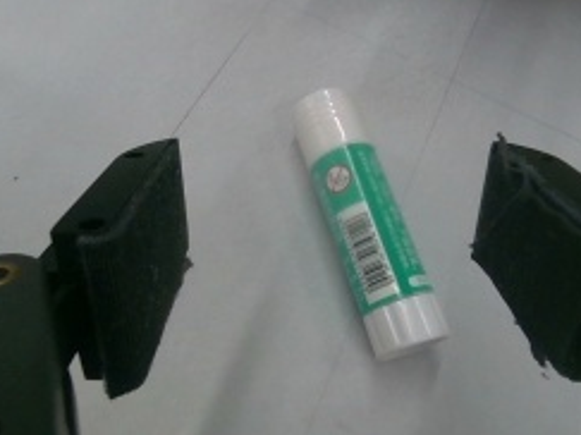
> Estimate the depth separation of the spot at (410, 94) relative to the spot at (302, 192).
1.2 in
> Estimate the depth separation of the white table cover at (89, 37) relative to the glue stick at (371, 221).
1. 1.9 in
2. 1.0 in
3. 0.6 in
1
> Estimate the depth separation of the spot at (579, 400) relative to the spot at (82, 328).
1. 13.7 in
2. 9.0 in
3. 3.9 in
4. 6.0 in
3
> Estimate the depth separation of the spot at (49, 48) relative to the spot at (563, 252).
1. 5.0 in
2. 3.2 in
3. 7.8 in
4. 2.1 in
1
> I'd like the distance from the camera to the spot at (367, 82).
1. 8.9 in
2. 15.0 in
1
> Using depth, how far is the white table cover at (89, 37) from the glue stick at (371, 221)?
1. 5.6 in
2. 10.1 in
1
